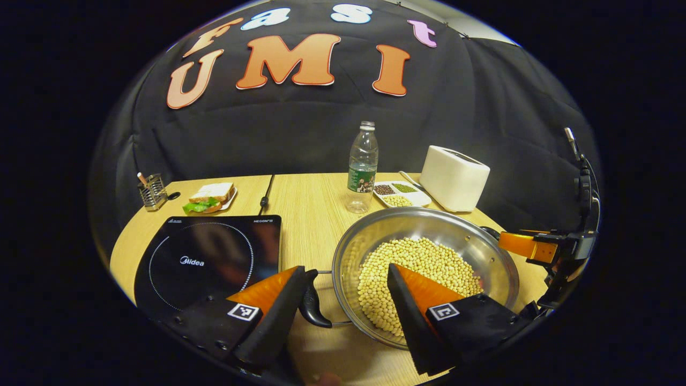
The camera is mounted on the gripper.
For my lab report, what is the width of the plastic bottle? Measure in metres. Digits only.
0.059

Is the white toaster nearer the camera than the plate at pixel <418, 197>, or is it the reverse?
white toaster

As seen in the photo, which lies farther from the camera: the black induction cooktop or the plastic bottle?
plastic bottle

